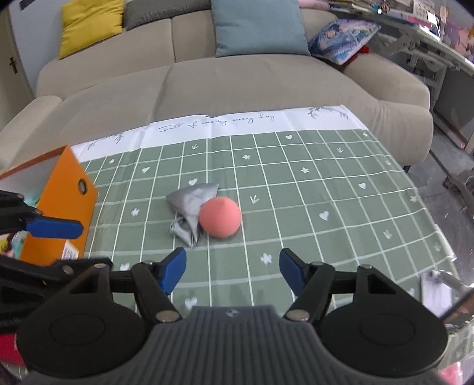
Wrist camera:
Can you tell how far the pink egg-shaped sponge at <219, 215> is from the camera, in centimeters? 25.7 centimeters.
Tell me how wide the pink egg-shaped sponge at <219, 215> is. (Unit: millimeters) 50 millimeters.
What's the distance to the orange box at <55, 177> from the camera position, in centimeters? 22.6 centimeters.
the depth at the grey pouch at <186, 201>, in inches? 11.5 inches.
